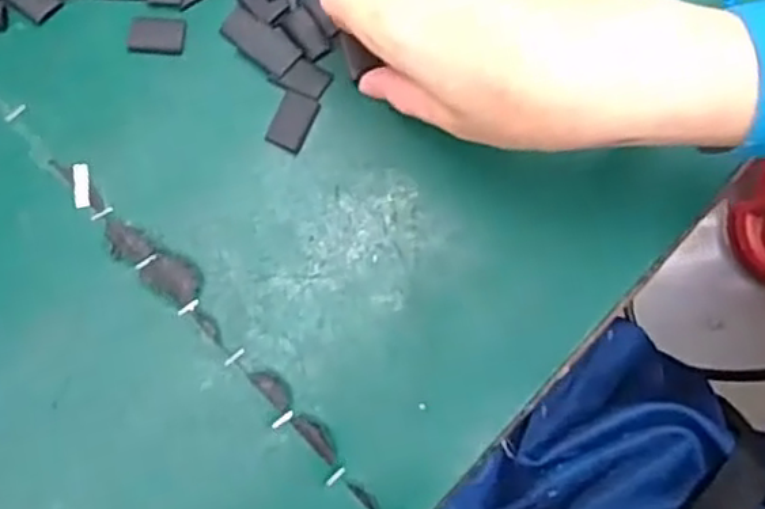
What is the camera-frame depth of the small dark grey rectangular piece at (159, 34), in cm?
39.0
